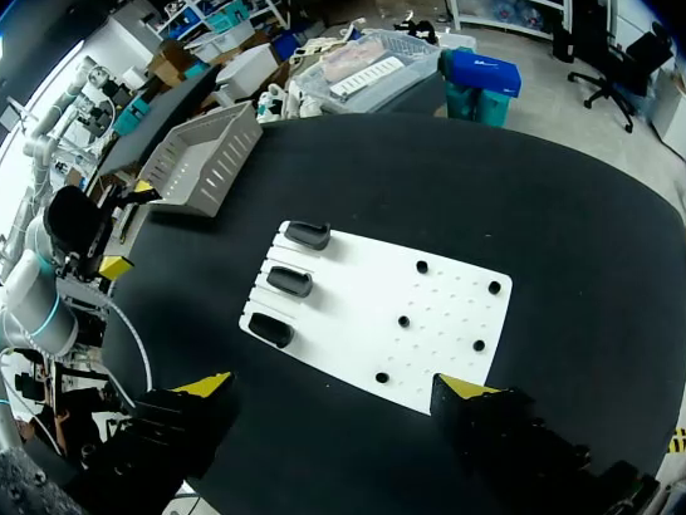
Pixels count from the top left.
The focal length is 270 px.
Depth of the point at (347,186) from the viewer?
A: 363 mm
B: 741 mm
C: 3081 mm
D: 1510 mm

A

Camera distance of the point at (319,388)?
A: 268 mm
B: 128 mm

A

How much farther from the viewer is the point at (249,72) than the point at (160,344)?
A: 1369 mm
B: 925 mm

B

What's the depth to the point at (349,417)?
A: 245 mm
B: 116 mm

A

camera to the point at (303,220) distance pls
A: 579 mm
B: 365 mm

B

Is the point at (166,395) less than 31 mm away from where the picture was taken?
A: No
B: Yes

A

